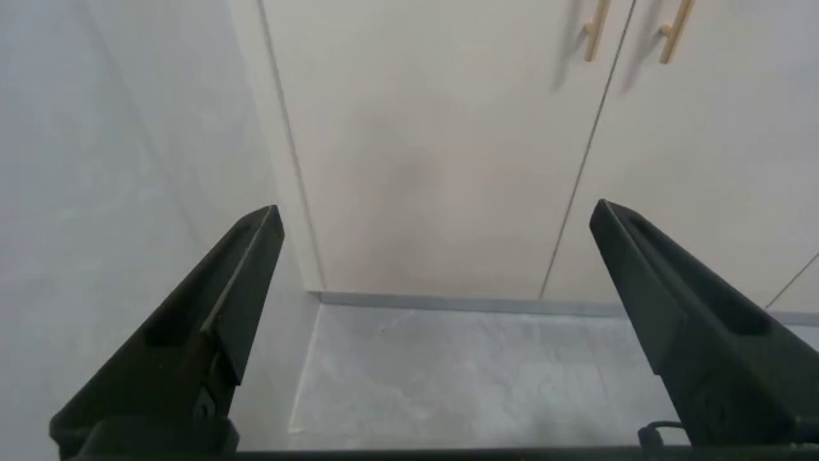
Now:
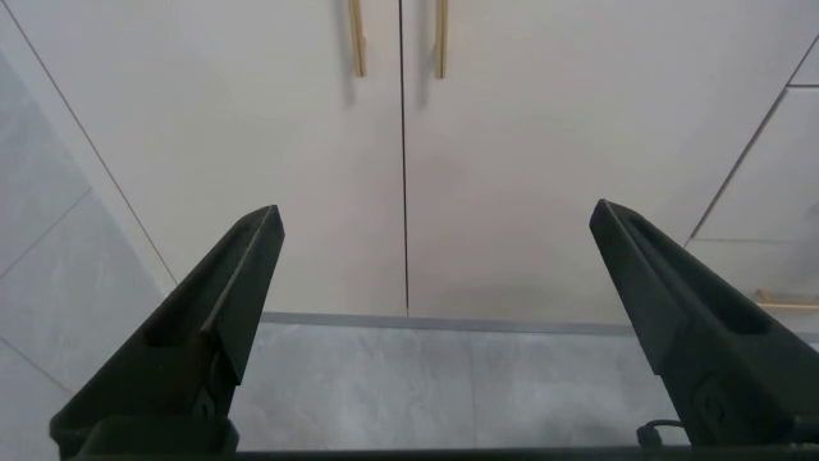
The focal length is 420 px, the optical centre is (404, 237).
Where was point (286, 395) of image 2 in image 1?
[418, 376]
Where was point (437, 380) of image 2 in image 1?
[562, 363]
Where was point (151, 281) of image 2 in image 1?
[304, 262]
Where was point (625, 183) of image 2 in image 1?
[789, 166]
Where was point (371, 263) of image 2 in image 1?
[524, 244]
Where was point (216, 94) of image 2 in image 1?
[436, 74]
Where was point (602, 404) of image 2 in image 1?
hidden
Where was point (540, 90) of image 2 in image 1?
[739, 74]
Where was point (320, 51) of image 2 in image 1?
[549, 35]
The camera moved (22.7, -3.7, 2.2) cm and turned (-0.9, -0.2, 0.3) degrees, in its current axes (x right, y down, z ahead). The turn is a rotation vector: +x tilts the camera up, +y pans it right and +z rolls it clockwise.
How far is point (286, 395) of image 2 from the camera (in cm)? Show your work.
Same point in image 1: (418, 376)
Lens distortion: small
Without the rotation = (418, 376) rotated by (0.9, 0.2, -0.3) degrees = (420, 369)
Disparity in x = 420 − 286 = 134 px
Pixels from centre = 420 − 404 = 16 px
Depth = (focal length × move right − pixels from centre × move ahead) ÷ disparity = (420 × 22.7 − 16 × 2.2) ÷ 134 = (9534 − 35.2) ÷ 134 = 9498.8 ÷ 134 = 70.9 cm
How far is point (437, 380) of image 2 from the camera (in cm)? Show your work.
Same point in image 1: (562, 363)
Lens distortion: small
Without the rotation = (562, 363) rotated by (0.9, 0.2, -0.3) degrees = (564, 355)
Disparity in x = 564 − 437 = 127 px
Pixels from centre = 564 − 404 = 160 px
Depth = (focal length × move right − pixels from centre × move ahead) ÷ disparity = (420 × 22.7 − 160 × 2.2) ÷ 127 = (9534 − 352) ÷ 127 = 9182 ÷ 127 = 72.3 cm
